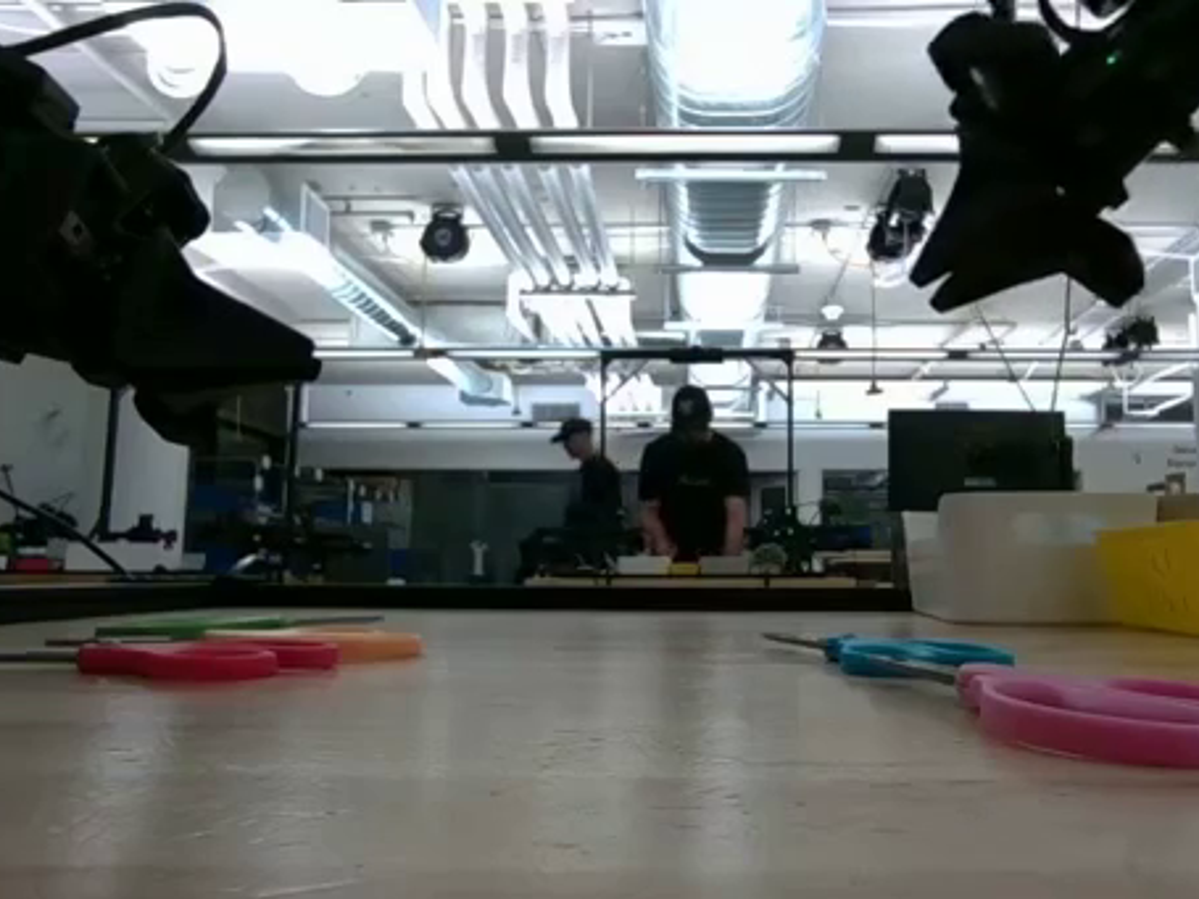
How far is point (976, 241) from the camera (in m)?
0.430
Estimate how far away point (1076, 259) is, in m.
0.447
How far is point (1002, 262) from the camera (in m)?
0.457
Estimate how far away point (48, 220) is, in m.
0.322
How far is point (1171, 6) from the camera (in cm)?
40.2
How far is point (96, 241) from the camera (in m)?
0.369
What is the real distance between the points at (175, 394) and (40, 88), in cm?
15.9
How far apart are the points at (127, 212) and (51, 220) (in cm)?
9.0
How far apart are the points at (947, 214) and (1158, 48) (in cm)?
11.6
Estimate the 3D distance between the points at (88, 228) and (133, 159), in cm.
4.4
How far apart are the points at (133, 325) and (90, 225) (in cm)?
5.7
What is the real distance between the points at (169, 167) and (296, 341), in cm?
10.6
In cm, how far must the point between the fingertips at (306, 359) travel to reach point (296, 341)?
1.4
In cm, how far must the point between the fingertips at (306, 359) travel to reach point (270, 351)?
2.0
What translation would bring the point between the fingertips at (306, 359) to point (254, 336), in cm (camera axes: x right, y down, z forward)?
-1.5, -0.8, -2.0
